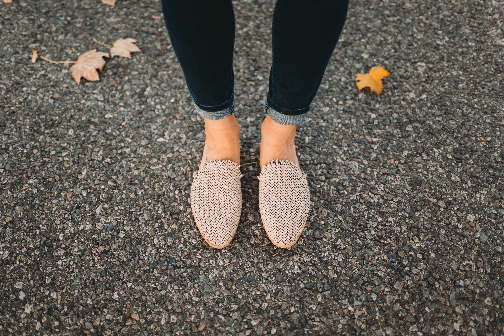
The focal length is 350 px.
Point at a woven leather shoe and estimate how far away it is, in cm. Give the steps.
Location: (216, 201)
Opposite edges: (216, 248), (217, 160)
Apparent size = sqrt((217 - 216)^2 + (248 - 160)^2) = 88 px
True size: about 17.3 cm
Depth = focal length * true size / apparent size = 350 * 17.3 / 88 = 68.8 cm
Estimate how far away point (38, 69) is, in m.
0.941
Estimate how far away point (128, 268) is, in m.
0.667
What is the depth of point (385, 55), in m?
0.986
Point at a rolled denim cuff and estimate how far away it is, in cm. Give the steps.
Location: (215, 110)
Opposite edges: (196, 111), (234, 108)
Apparent size = sqrt((234 - 196)^2 + (111 - 108)^2) = 38 px
True size: about 6.7 cm
Depth = focal length * true size / apparent size = 350 * 6.7 / 38 = 61.7 cm
